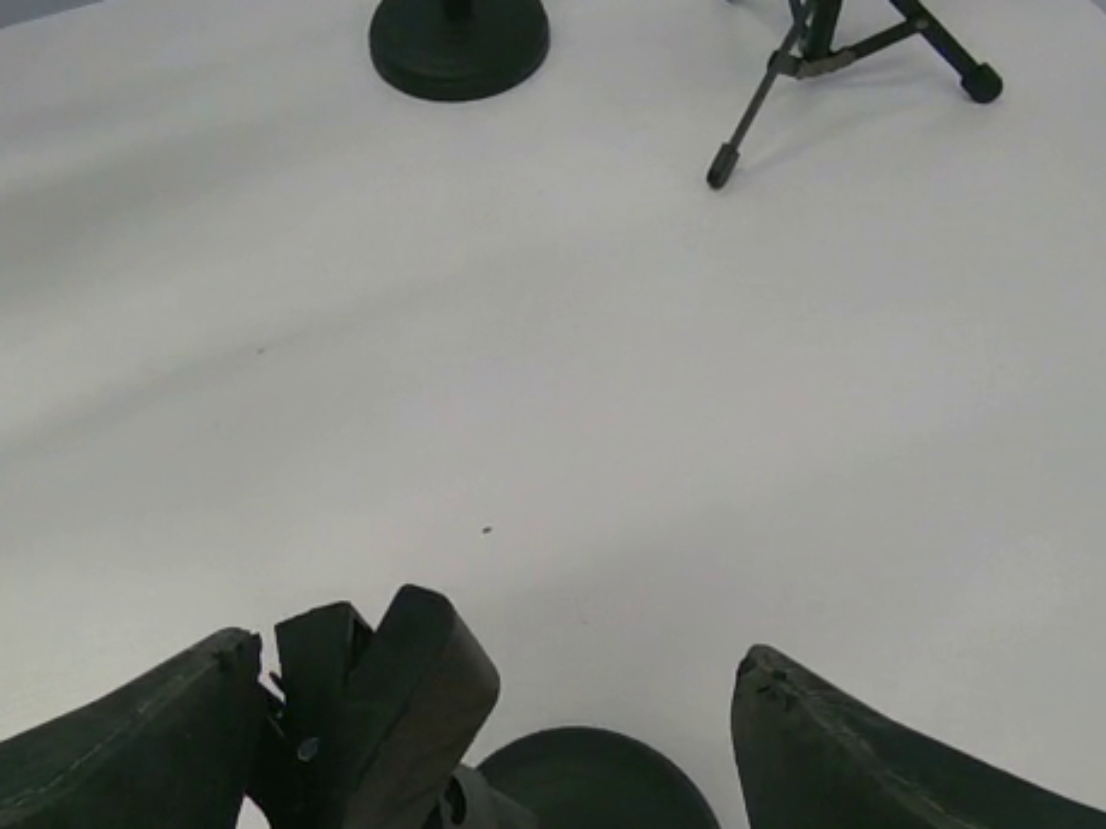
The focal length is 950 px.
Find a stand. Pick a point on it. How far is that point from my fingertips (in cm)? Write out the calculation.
Where the fingertips would meet: at (491, 660), depth ≈ 14.9 cm
Stand: at (460, 37), depth ≈ 55.3 cm
Ahead = object depth - fingertip depth = 55.3 - 14.9 = 40.4 cm
Right of the fingertips ≈ -2.6 cm
Down from the fingertips ≈ -31.9 cm
Total distance = √(ahead² + right² + down²) = √(40.4² + (-2.6)² + (-31.9)²) = 51.5 cm
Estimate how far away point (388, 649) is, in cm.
14.8
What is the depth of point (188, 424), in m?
0.45
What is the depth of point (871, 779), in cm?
9.3
